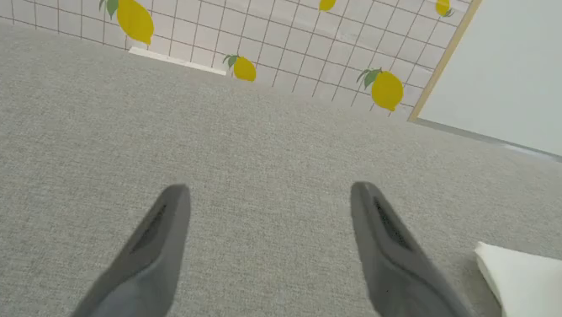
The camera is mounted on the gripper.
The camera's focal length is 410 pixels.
Point (9,215) has a depth from the camera of 21.9 cm.
Point (316,196) is at a depth of 30.8 cm.
Taking depth into account, point (9,215) and point (316,196) are 19.8 cm apart.
From the viewpoint of this photo, point (390,79) is 99.4 cm away.
Depth comparison of point (310,104) and point (156,185): the farther is point (310,104).
The depth at point (82,258) is 21.2 cm.
